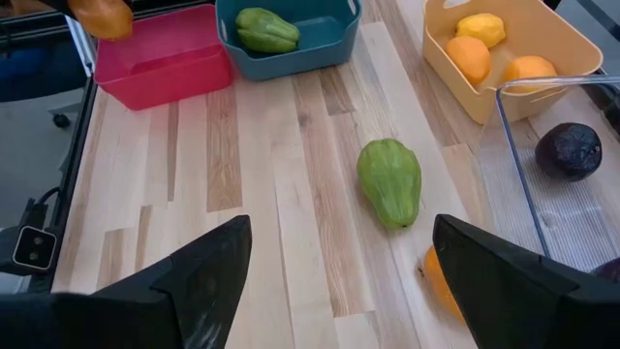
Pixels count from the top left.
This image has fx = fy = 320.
Taking depth into account, what's the distance between the red basket near column 184, row 67 and the green vegetable near column 388, row 166? [cm] No need to be exact. Digits only.
=> 31
From the image, estimate how long the green vegetable near column 388, row 166 really is. [cm] No need to be exact. Digits only.
=> 10
narrower than 2cm, the orange fruit near column 466, row 47?
=> no
